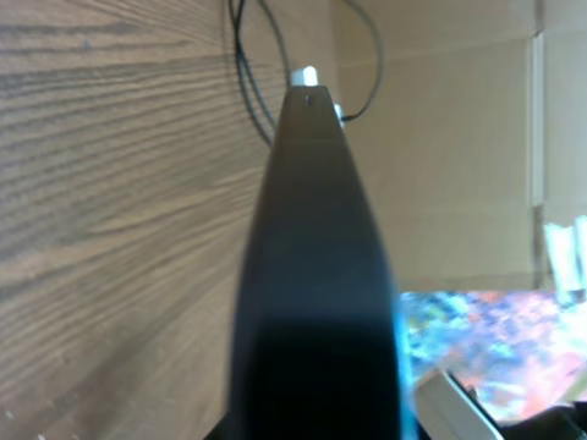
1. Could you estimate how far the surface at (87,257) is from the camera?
8.7 in
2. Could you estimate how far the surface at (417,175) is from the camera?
38.4 in
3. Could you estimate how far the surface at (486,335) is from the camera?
41.2 in
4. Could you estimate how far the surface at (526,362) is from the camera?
40.7 in
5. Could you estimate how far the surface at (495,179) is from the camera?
36.2 in
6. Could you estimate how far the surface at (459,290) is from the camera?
40.4 in
